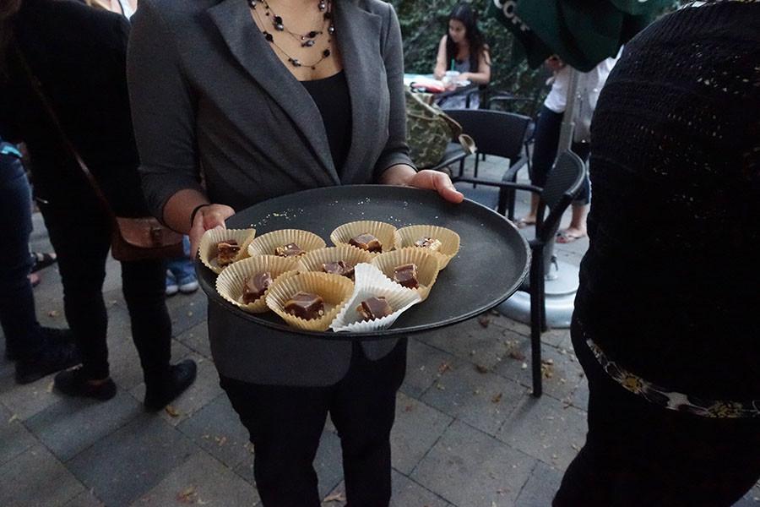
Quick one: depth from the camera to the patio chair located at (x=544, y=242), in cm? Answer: 201.0cm
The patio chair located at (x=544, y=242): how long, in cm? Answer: 80.4cm
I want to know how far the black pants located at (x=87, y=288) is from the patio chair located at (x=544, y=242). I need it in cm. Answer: 142.0cm
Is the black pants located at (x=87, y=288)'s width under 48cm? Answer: Yes
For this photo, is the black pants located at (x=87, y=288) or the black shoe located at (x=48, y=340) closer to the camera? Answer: The black pants
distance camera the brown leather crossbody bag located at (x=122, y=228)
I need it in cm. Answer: 168.8cm
